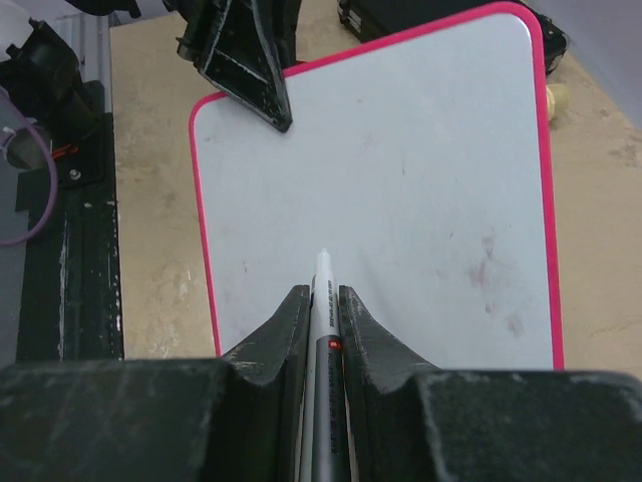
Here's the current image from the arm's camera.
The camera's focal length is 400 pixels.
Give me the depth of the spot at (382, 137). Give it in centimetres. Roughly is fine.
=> 26
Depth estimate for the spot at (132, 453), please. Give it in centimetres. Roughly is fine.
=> 3
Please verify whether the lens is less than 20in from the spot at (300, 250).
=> Yep.
